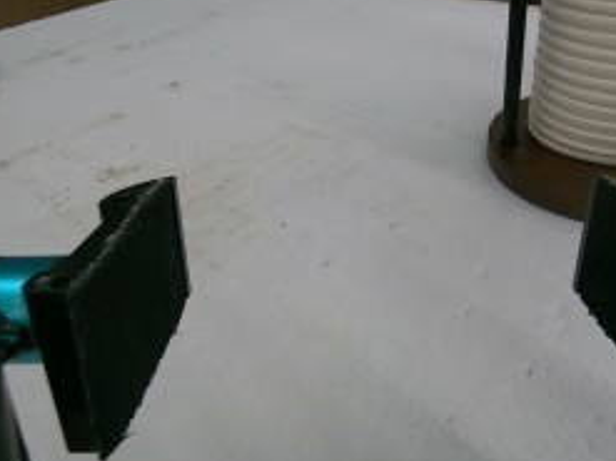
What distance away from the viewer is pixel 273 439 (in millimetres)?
144

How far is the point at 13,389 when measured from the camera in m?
0.173

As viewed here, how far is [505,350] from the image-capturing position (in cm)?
15.6

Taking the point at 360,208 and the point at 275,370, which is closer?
the point at 275,370

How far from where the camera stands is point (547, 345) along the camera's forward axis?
0.155 meters

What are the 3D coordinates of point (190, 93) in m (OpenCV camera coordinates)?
(-0.075, -0.088, 0.355)

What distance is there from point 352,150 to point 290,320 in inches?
4.48

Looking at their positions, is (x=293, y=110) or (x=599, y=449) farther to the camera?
(x=293, y=110)

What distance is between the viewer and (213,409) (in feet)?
0.509

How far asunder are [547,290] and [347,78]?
0.211 meters

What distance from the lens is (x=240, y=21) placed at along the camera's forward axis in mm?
479

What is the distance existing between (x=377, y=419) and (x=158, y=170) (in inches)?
7.08

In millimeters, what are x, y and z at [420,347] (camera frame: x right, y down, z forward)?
(34, 35, 162)

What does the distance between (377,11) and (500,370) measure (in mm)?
376

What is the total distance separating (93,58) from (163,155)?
0.691 ft

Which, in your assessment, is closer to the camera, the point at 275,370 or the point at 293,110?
the point at 275,370

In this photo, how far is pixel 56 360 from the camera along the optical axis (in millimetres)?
73

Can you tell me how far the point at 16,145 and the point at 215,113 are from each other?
4.62 inches

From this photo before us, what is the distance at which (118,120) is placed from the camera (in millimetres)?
336

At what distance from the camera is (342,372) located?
0.159 m

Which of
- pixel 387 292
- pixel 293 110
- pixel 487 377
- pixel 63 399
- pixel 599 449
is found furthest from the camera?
pixel 293 110

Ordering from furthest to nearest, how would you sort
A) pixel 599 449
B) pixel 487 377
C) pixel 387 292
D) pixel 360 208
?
pixel 360 208
pixel 387 292
pixel 487 377
pixel 599 449

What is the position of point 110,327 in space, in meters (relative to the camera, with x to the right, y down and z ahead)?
(-0.029, 0.014, 0.081)
